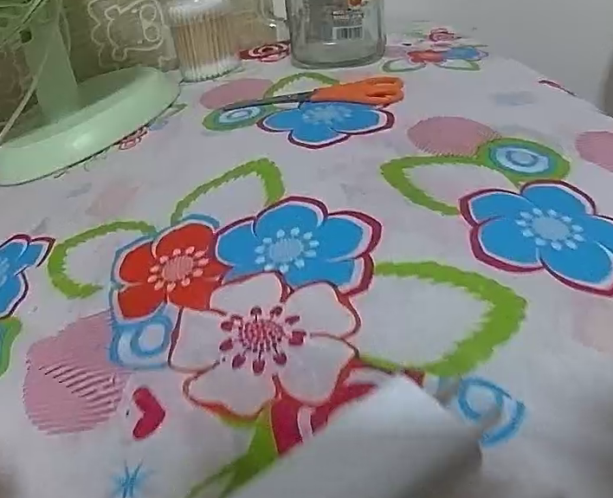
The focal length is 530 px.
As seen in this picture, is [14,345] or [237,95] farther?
[237,95]

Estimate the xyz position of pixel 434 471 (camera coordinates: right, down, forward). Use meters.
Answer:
(0.023, 0.041, 0.090)

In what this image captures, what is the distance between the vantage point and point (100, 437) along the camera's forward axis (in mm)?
162

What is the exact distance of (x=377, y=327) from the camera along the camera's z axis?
0.180 metres

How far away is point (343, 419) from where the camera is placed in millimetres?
101

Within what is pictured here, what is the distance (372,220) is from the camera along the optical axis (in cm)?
23.2

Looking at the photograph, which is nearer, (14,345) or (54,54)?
(14,345)

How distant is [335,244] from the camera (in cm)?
22.1

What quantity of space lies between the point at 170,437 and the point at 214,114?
0.871ft

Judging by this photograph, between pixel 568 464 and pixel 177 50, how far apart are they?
0.450 m

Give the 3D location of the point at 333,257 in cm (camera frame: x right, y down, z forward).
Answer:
(1.1, 0.4, 21.4)

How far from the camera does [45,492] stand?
0.149 meters

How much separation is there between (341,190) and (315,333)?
0.093 m

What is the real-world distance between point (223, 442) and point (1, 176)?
13.32 inches

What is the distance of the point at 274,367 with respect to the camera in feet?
0.567

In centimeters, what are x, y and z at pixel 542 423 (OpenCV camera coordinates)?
(6.9, 4.9, 13.8)

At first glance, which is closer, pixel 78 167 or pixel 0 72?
pixel 78 167

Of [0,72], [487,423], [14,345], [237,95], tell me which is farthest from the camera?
[0,72]

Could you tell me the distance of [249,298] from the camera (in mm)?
203

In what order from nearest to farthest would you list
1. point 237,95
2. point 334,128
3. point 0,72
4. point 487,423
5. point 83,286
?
point 487,423
point 83,286
point 334,128
point 237,95
point 0,72

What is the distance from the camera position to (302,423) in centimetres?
15.2

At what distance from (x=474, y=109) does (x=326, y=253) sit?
16.8 centimetres

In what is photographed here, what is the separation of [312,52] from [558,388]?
0.341 m
